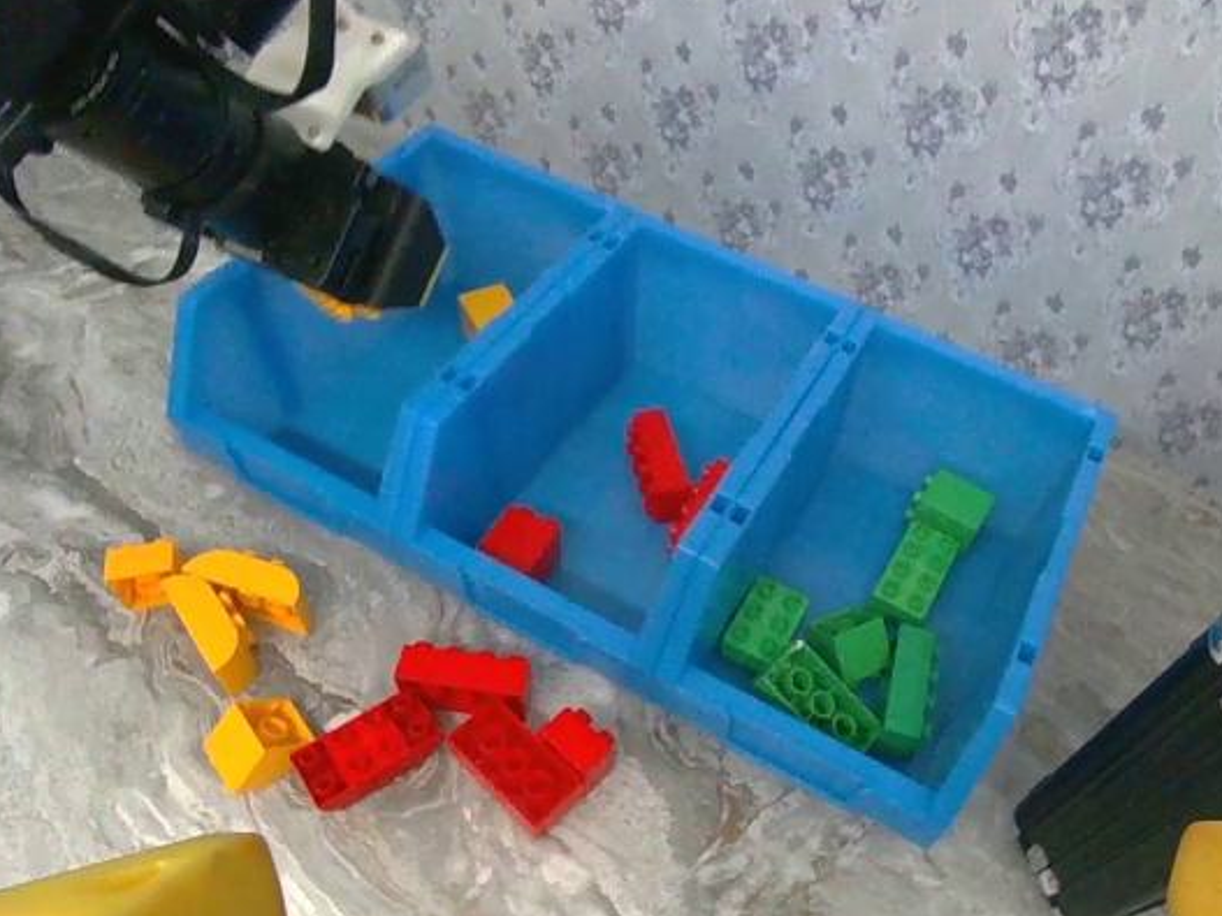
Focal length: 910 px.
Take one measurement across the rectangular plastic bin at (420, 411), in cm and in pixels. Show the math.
Actual span ~ 24.5 cm
Edges: (536, 638), (724, 250)
Span in pixels = sqrt((724 - 536)**2 + (638 - 250)**2) = 431 px
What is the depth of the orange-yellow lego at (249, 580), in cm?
48.1
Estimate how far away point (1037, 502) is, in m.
0.527
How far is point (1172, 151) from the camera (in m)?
0.497
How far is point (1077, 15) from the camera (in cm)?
47.4
